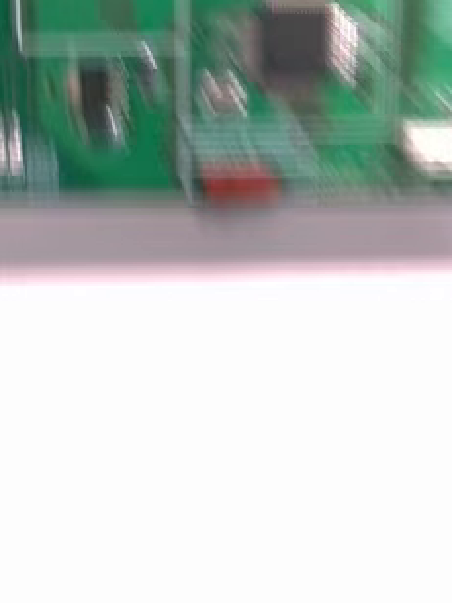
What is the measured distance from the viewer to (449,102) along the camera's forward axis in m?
0.099

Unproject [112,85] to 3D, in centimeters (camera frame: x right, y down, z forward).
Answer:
(-1.5, -2.8, 9.7)

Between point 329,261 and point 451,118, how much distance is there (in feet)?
0.082

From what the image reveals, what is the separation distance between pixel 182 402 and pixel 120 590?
47 millimetres

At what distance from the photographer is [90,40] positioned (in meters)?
0.095

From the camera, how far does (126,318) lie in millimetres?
172

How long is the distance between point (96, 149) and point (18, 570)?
0.121 m

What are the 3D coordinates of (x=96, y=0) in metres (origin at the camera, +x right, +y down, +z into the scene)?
(-0.016, -0.038, 0.094)

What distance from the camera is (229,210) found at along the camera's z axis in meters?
0.103

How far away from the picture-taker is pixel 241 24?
95 millimetres

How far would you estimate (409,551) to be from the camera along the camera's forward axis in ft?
0.624

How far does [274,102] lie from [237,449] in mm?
103

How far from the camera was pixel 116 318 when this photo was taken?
17.2cm

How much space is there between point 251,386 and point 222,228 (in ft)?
0.264

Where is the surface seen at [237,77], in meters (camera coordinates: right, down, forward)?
(0.002, -0.029, 0.097)

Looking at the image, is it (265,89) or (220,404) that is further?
(220,404)

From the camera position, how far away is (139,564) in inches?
7.43

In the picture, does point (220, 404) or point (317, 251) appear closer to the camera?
point (317, 251)

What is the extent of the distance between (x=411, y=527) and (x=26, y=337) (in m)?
0.099

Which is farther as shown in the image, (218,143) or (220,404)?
(220,404)

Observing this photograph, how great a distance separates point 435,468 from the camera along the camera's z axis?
0.608 feet
